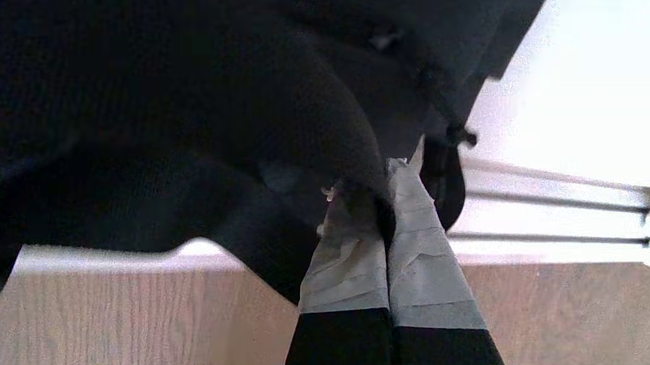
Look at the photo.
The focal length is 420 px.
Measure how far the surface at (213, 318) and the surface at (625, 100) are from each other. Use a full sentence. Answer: The surface at (625, 100) lies at a distance from the surface at (213, 318) of about 45.4cm.
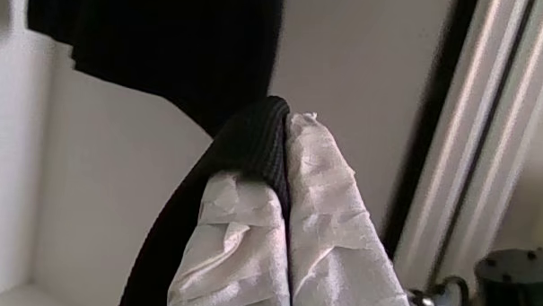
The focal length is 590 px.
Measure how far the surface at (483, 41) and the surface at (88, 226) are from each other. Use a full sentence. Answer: The surface at (88, 226) lies at a distance from the surface at (483, 41) of about 54.2cm.
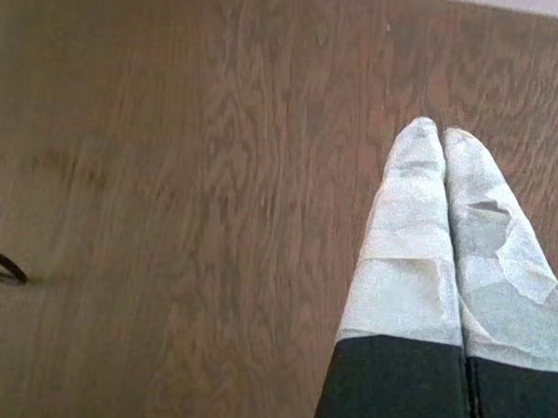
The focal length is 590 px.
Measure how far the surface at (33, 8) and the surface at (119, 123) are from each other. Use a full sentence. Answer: The surface at (119, 123) lies at a distance from the surface at (33, 8) of about 15.1cm.
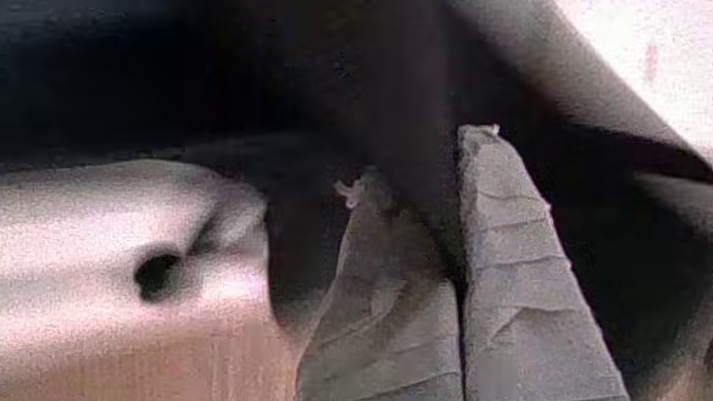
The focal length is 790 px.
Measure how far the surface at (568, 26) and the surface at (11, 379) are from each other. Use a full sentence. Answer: The surface at (11, 379) lies at a distance from the surface at (568, 26) of about 49.4cm.
